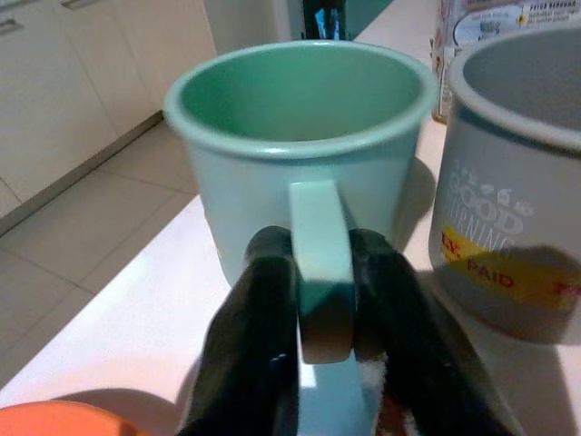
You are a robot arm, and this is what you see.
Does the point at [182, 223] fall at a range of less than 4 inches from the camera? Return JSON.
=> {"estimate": false}
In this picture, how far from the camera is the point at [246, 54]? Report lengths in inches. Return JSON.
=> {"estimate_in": 6}
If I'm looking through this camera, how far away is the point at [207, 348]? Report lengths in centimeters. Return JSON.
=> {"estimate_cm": 6}
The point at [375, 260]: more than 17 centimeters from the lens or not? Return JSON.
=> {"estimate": false}
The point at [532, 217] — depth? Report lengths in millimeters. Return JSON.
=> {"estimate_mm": 97}
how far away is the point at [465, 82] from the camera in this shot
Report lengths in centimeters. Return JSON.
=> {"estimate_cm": 11}
